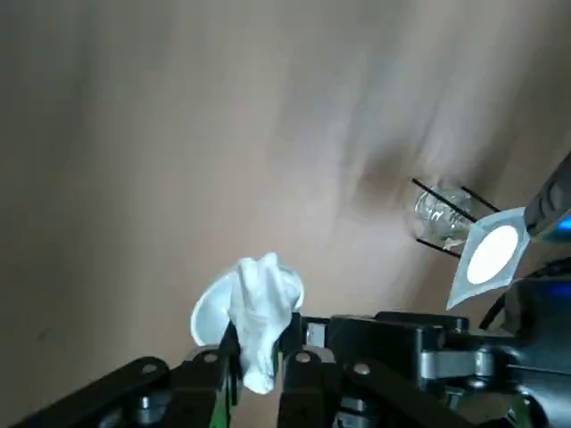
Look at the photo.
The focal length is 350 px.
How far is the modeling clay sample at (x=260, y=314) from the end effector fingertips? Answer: About 2.6 centimetres.
